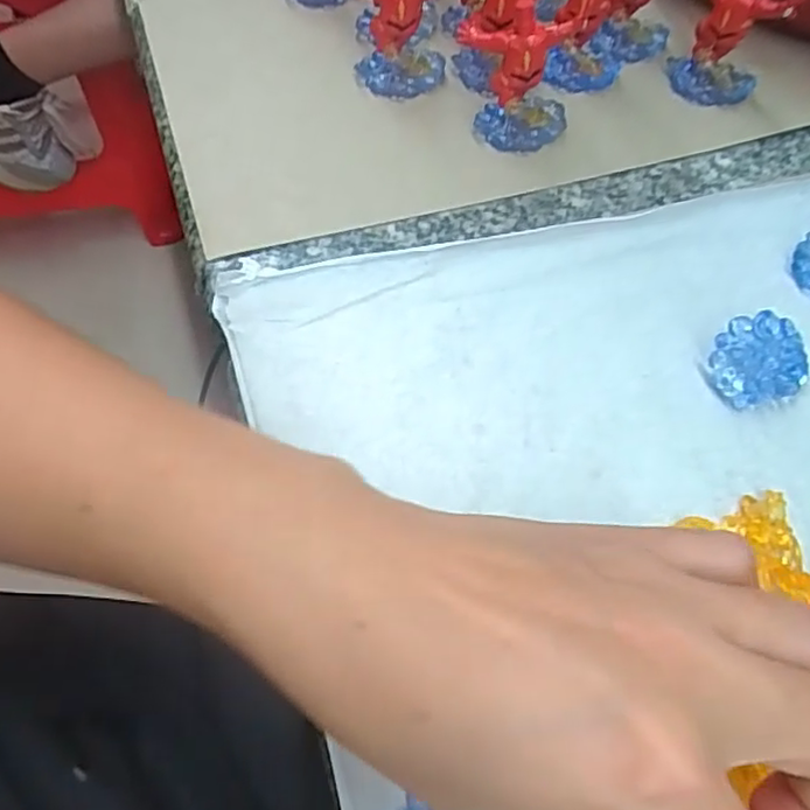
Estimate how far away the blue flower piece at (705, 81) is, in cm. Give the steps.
Endpoints: (664, 72), (756, 84)
Physical size ≈ 4.1 cm
Size in the image = √((756 - 664)² + (84 - 72)²) = 93 px
Focal length ≈ 740 px
Depth = focal length × physical size / size in the image = 740 × 4.1 / 93 = 32.6 cm
